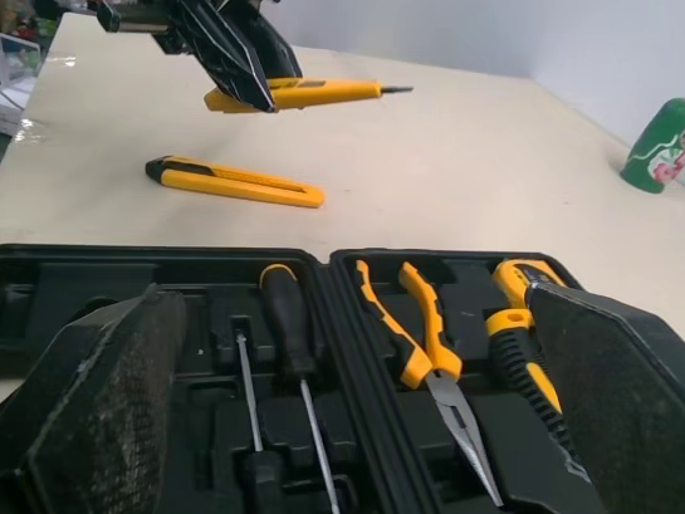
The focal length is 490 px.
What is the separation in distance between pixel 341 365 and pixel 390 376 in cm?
3.1

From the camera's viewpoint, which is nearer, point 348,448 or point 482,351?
point 348,448

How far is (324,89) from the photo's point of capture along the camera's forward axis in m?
0.24

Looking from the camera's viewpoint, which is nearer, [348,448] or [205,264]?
[348,448]

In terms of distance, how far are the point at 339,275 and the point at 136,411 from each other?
9.33 inches

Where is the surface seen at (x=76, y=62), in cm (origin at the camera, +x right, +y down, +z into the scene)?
(-29.2, -21.4, 52.5)

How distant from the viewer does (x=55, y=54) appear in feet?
1.74

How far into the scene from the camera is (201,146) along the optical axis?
444mm

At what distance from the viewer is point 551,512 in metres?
0.22

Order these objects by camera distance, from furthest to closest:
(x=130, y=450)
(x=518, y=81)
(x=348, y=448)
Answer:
(x=518, y=81)
(x=348, y=448)
(x=130, y=450)

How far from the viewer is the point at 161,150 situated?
0.42 metres

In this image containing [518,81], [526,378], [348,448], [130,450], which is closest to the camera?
[130,450]

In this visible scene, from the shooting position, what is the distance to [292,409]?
0.23 metres

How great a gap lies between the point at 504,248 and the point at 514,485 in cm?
24.1

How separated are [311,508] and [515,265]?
0.733ft

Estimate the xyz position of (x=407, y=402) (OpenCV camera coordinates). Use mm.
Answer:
(32, 72, 244)

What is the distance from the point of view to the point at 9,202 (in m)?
0.33

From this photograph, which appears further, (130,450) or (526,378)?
(526,378)

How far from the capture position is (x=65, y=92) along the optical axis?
18.37 inches

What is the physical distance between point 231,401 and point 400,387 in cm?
9.0

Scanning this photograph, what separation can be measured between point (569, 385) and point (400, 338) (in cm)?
19.2

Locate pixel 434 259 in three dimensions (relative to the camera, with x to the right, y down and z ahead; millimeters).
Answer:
(63, 2, 345)

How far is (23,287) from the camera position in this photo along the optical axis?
0.867 ft
